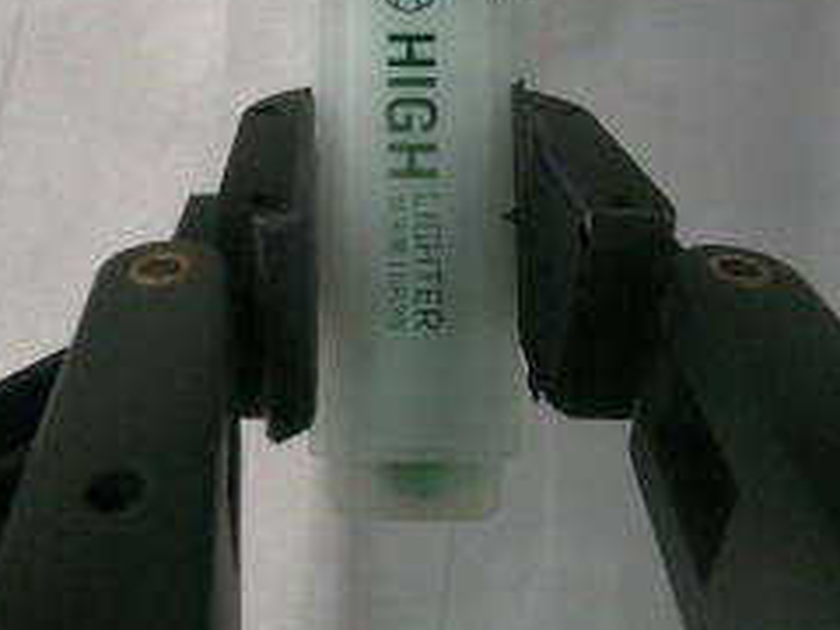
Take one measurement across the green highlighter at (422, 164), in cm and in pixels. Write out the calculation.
Actual size ~ 2.1 cm
Edge pixels: (320, 164), (509, 164)
Size in pixels = 509 - 320 = 189 px
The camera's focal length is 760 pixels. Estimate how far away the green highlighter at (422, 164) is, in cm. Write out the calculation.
Distance = focal length * actual size / size in pixels = 760 * 2.1 / 189 = 8.4 cm
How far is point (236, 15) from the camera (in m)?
0.142
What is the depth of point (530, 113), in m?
0.089
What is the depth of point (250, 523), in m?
0.128
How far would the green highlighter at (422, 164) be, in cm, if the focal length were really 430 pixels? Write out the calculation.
Distance = focal length * actual size / size in pixels = 430 * 2.1 / 189 = 4.8 cm
